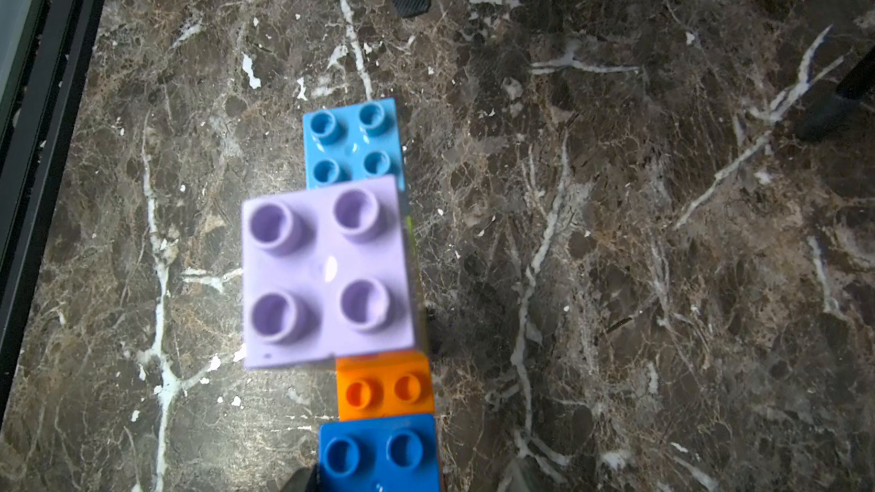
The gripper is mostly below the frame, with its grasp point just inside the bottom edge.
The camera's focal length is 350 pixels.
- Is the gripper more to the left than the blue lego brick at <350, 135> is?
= no
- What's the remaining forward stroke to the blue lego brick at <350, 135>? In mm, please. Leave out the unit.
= 45
